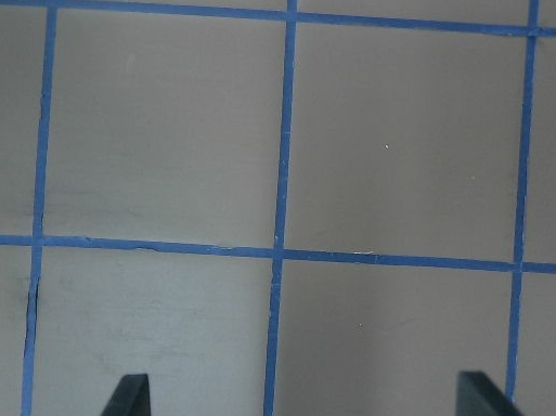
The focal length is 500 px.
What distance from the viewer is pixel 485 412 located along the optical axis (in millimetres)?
129

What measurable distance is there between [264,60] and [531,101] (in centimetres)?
27.2

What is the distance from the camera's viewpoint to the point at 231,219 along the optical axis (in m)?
0.50

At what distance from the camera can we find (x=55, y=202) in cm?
49.4

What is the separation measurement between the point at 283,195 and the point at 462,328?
0.731 ft

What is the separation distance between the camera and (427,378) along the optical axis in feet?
1.66

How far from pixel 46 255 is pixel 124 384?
0.40m

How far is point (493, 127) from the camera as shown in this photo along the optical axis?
0.51 metres

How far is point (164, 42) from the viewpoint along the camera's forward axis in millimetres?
498

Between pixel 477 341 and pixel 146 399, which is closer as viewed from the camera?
pixel 146 399

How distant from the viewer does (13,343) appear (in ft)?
1.61

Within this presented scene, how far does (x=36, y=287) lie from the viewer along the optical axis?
49.3 cm

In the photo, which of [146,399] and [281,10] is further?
[281,10]

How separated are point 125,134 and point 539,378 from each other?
1.578ft

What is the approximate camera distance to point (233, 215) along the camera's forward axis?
1.641 feet

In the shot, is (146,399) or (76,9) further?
(76,9)

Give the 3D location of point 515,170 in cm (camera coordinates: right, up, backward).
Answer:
(23.8, 3.8, -51.0)

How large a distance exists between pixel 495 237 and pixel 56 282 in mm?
441

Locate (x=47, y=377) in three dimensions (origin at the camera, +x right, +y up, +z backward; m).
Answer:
(-0.230, -0.169, -0.493)

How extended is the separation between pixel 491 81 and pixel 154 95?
33.9cm

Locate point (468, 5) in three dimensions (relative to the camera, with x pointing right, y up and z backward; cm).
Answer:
(19.2, 20.4, -50.9)
